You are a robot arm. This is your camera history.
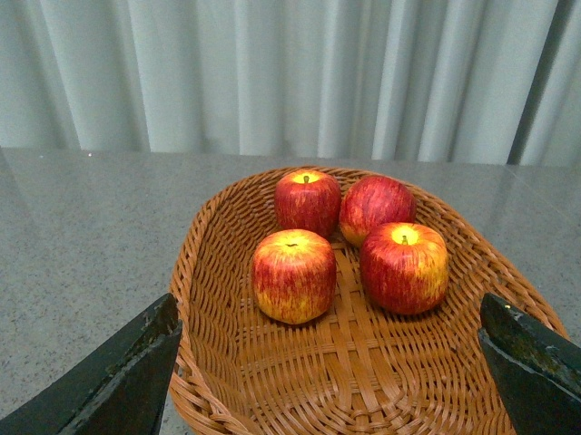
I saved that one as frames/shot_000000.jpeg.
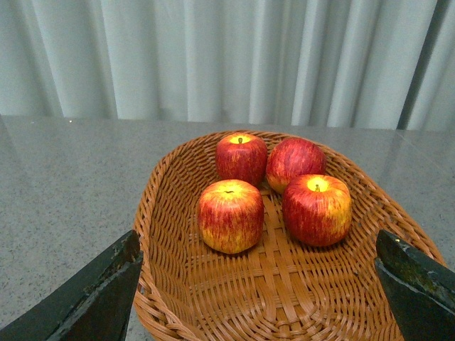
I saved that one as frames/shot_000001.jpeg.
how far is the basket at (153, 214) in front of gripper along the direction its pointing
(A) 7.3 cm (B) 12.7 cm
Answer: (B) 12.7 cm
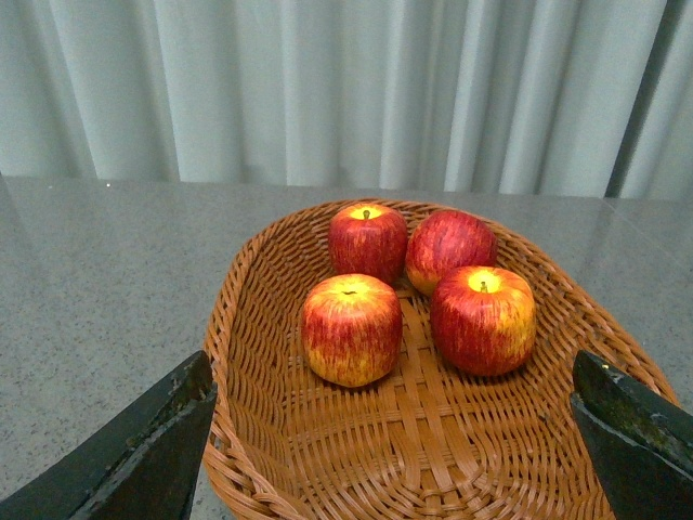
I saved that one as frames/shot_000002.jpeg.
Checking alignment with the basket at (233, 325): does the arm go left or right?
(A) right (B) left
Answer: (B) left
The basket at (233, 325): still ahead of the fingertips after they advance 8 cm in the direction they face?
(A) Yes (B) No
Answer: (A) Yes
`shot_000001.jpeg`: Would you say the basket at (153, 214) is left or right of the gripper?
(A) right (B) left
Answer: (B) left
